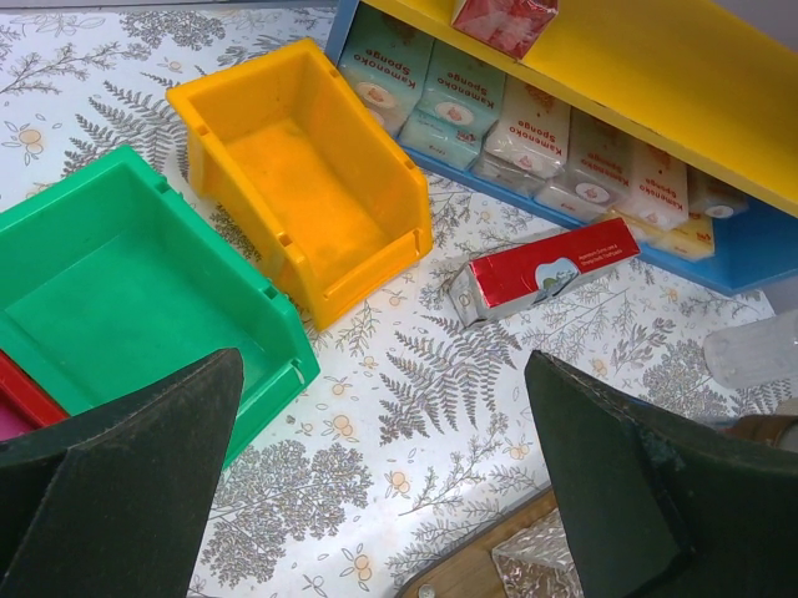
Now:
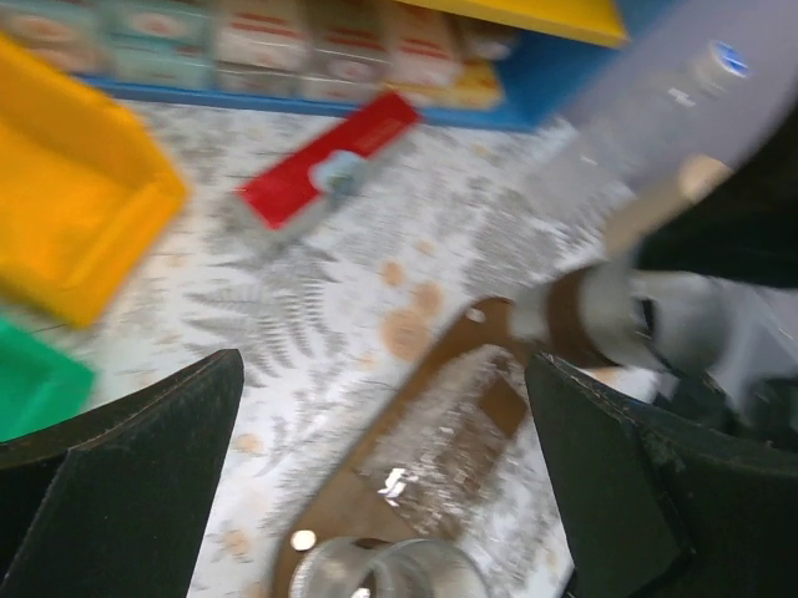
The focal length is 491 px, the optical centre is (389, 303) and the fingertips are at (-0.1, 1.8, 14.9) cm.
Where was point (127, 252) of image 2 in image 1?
[369, 282]
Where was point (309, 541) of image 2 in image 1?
out of view
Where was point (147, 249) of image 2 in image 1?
[382, 285]
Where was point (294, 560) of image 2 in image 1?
out of view
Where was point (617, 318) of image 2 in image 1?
out of view
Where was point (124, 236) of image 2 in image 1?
[377, 269]
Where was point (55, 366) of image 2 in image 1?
[301, 355]
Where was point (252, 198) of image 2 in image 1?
[478, 272]
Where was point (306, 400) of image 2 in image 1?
[459, 464]
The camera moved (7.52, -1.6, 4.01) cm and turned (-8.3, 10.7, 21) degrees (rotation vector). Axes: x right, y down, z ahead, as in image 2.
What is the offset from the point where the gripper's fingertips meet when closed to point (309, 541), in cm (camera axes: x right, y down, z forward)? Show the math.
Match in image 1: out of view, so can't triangulate
Depth by eye ~ 30.6 cm
Right of the camera ~ -5.0 cm
Down from the camera ~ 15.0 cm
From the fingertips = (right, down, depth) - fingertips = (-5.0, 15.0, 30.6) - (-0.1, 1.8, 14.9) = (-4.9, 13.2, 15.7) cm
Would closing now pinch that exact spot? no
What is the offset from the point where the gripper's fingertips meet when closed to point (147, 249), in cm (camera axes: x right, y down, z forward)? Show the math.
Match in image 1: (382, 285)
Lens distortion: small
Corrected for the turn = (382, 285) rotated by (8.3, -10.7, -21) degrees = (271, 234)
Disparity in x = 271 - 147 = 124 px
Pixels from centre = 271 - 389 = -118 px
Depth = (focal length * move right - pixels from centre * move ahead) / disparity = (491 * 7.52 - (-118) * 4.01) / 124 = (3692.32 - (-473.18)) / 124 = 4165.5 / 124 = 33.6 cm
Right of the camera = (x - centre x) * depth / focal length = (147 - 389) * 33.6 / 491 = -16.6 cm
Down from the camera = (y - centre y) * depth / focal length = (249 - 303) * 33.6 / 491 = -3.7 cm
From the fingertips = (right, down, depth) - fingertips = (-16.6, -3.7, 33.6) - (-0.1, 1.8, 14.9) = (-16.5, -5.5, 18.7) cm
Would closing now pinch that exact spot? no
